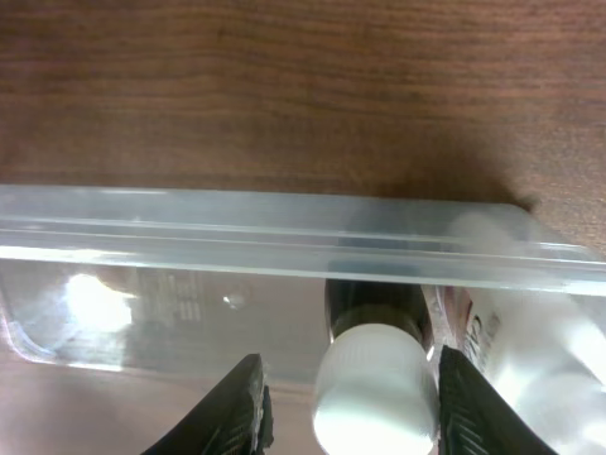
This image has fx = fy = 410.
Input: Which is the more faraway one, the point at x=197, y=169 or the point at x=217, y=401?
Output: point at x=197, y=169
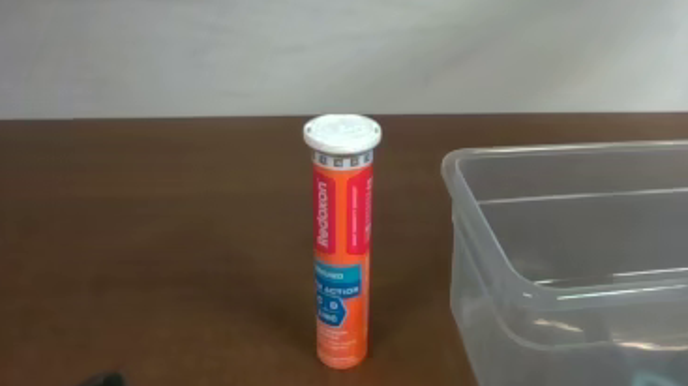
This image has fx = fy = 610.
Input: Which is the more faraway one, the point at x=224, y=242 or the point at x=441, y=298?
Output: point at x=224, y=242
